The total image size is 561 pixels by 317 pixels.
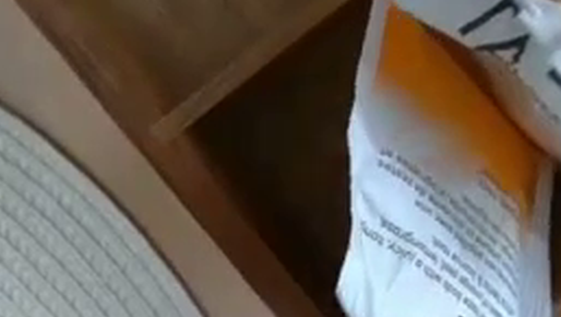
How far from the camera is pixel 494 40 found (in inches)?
4.21

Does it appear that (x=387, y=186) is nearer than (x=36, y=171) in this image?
Yes

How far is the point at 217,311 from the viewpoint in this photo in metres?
0.19

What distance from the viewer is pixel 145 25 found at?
0.578 ft

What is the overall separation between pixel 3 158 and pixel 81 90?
0.03m

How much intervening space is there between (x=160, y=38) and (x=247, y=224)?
0.198 feet

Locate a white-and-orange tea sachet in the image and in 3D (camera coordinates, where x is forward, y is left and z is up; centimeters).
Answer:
[444,200], at (12.1, -2.8, -0.7)

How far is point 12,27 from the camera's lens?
0.592ft

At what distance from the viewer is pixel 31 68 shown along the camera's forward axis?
7.15 inches

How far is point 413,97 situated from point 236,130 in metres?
0.07

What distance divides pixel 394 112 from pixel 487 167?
0.03 m

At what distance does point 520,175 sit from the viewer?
5.45 inches

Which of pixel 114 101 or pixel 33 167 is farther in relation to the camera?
pixel 33 167

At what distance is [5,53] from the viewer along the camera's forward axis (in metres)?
0.18

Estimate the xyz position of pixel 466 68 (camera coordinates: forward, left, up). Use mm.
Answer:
(132, -34, 16)

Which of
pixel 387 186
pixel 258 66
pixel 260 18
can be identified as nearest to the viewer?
pixel 387 186

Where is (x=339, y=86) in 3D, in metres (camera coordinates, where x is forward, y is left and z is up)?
(0.179, -0.015, 0.017)

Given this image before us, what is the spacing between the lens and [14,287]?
0.19m
